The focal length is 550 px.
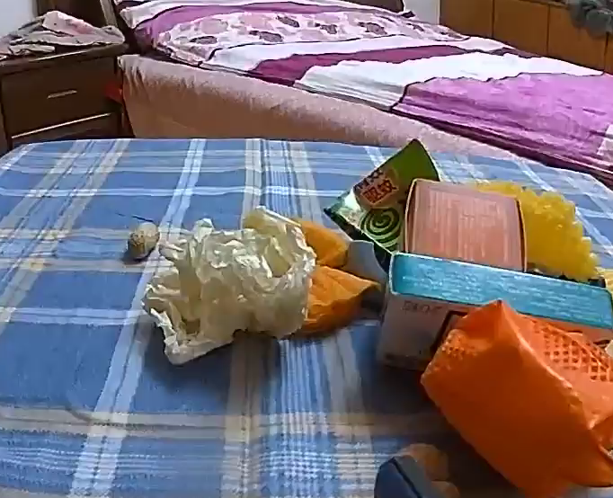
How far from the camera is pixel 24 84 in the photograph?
145.4cm

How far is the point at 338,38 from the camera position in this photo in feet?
6.346

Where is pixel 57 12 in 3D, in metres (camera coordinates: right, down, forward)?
(-0.777, -0.816, 1.588)

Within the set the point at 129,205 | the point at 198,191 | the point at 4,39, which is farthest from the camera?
the point at 4,39

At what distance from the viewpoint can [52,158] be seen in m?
0.424

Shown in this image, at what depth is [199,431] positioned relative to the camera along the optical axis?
179 millimetres

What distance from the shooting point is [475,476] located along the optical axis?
6.74 inches

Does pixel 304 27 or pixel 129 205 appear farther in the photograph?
pixel 304 27

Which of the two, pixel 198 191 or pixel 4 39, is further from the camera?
pixel 4 39

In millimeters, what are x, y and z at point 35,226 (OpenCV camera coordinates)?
(-164, -16, 310)

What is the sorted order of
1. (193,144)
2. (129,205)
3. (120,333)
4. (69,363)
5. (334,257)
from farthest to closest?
(193,144), (129,205), (334,257), (120,333), (69,363)

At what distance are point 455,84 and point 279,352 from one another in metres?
1.017

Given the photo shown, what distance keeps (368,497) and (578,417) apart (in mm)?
70

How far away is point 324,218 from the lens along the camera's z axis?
0.346 meters

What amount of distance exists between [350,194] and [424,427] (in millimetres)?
143

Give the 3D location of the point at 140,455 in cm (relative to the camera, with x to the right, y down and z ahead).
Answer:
(-5.2, 6.7, 16.5)

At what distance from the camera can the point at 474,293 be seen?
0.185 m

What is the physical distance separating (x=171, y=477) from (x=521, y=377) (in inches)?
4.31

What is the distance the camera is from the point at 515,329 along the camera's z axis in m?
0.146

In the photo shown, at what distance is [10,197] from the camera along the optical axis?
1.139ft

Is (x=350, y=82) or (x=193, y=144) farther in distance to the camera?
(x=350, y=82)

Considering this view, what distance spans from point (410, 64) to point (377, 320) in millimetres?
1375

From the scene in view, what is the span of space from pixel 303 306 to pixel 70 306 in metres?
0.113
